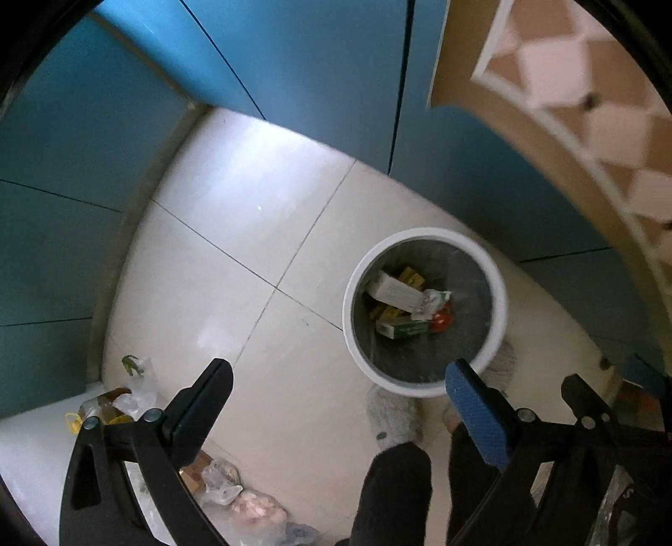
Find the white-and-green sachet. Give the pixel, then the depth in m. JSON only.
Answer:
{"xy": [433, 300], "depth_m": 0.460}

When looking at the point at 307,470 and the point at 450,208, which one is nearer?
the point at 450,208

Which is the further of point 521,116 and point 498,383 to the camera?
point 498,383

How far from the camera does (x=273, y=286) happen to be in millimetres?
630

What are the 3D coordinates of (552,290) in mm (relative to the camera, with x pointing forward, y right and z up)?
(432, 493, -13)

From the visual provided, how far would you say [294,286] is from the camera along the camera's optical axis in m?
0.62

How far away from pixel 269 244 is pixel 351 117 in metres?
0.38

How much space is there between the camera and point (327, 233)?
0.61 m

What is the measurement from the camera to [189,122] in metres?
0.64

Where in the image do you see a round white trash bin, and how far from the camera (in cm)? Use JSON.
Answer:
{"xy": [500, 311], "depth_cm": 32.5}

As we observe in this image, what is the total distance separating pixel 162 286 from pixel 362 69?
786 mm

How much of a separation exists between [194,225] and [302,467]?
79.0 cm

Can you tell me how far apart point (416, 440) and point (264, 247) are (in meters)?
0.63

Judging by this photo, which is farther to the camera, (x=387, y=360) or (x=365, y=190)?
(x=365, y=190)

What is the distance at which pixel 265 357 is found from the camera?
2.087ft

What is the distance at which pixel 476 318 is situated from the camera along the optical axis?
0.38 m

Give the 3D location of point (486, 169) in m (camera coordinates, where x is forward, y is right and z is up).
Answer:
(0.269, 0.195, 0.150)

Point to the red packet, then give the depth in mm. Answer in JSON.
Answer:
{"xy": [441, 320], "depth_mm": 466}

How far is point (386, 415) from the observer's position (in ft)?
1.82

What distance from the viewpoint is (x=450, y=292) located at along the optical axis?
18.00 inches
